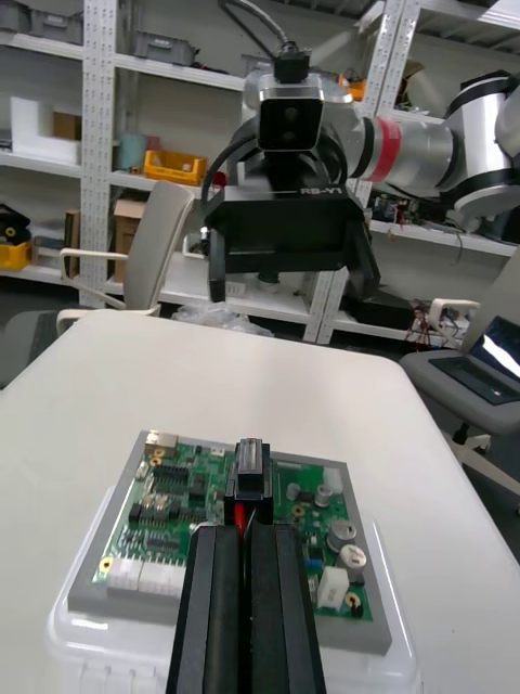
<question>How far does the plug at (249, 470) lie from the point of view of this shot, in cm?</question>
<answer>around 12.3 centimetres</answer>
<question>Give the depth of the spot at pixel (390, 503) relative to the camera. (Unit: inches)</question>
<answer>around 22.3 inches</answer>
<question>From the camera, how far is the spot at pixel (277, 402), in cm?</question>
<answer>around 74.5 centimetres</answer>
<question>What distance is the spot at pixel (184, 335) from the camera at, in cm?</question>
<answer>around 92.1 centimetres</answer>
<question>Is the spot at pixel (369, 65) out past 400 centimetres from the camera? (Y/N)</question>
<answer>N</answer>
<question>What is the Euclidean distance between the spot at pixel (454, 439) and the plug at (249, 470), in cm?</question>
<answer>around 175.9 centimetres</answer>
